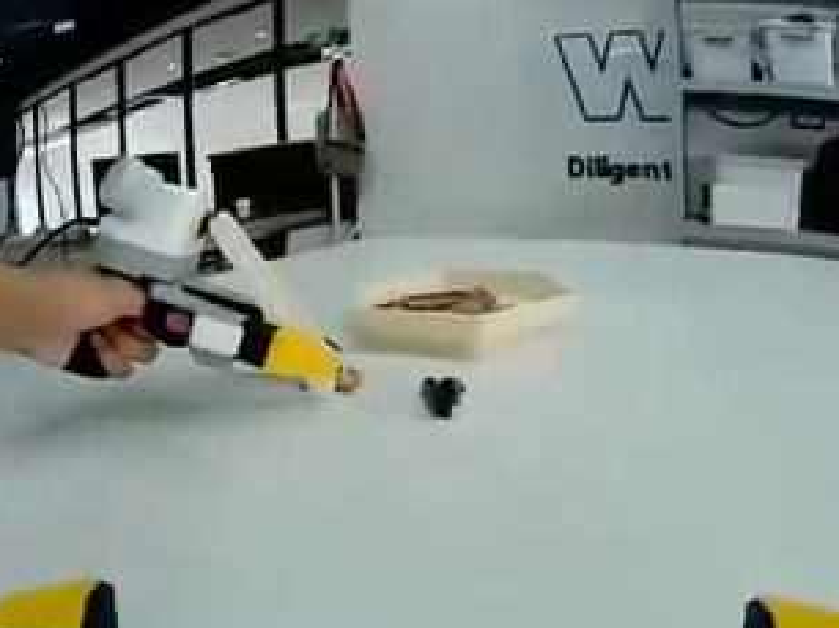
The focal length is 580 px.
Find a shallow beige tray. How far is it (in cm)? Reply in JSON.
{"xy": [541, 303], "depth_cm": 46.1}
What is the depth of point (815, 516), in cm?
20.3
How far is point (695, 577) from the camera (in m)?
0.183
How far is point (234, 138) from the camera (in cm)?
385.9
